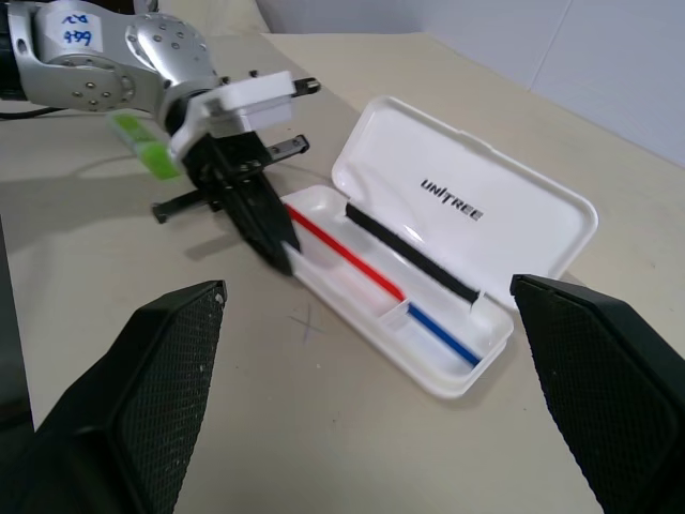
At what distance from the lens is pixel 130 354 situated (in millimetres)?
65

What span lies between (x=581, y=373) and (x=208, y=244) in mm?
274

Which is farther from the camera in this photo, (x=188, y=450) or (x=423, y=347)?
(x=423, y=347)

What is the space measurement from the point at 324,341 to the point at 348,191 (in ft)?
0.486

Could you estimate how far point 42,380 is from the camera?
8.70 inches

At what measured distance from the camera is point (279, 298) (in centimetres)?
29.2

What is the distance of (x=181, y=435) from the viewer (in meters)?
0.074

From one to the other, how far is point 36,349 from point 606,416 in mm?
269

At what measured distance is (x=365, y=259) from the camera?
332 millimetres

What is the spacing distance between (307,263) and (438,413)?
0.132 metres

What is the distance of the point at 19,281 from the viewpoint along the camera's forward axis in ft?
0.862

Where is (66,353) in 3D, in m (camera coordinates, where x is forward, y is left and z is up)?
(0.236, 0.152, -0.055)

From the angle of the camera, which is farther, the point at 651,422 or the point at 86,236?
the point at 86,236

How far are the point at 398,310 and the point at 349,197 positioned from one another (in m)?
0.118

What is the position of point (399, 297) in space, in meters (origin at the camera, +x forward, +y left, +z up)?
(0.308, -0.046, -0.030)

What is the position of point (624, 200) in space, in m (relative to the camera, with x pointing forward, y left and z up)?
(0.535, -0.369, 0.071)

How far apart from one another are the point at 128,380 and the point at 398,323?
0.250 m

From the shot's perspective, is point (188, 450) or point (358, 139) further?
point (358, 139)

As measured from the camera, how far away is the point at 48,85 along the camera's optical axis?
257 millimetres

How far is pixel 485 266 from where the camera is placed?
30.7cm

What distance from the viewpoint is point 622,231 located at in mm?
478
